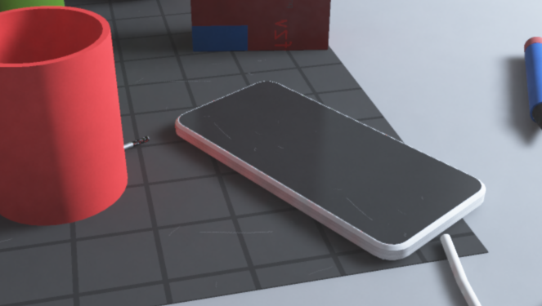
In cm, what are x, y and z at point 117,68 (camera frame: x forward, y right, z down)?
(46.7, -9.6, -5.3)

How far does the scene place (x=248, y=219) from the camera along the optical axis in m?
0.337

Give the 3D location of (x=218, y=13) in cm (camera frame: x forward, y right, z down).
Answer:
(47.5, -3.3, -8.9)

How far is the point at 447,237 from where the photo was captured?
1.052 ft

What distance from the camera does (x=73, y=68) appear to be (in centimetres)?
29.9

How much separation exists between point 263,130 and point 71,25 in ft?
0.358

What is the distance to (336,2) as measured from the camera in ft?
1.865

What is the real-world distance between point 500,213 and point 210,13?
22.6 centimetres

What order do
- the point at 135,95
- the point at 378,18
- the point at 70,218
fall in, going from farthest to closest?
1. the point at 378,18
2. the point at 135,95
3. the point at 70,218

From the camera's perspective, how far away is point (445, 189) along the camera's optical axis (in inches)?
13.53

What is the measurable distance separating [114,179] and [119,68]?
0.142 m

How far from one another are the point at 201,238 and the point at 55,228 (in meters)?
0.066

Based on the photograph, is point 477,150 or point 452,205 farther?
point 477,150

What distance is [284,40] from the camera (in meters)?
0.487

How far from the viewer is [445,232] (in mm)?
330

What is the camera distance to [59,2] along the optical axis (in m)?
0.407
